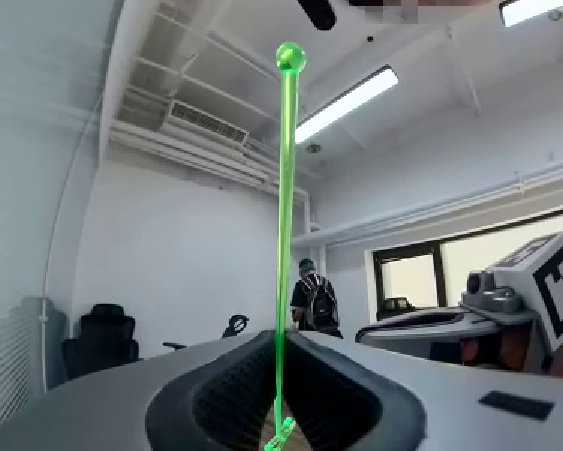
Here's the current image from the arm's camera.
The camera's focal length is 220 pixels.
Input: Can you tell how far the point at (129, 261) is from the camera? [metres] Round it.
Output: 2.0
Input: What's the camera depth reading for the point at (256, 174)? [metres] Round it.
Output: 2.8
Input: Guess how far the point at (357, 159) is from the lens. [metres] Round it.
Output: 3.2
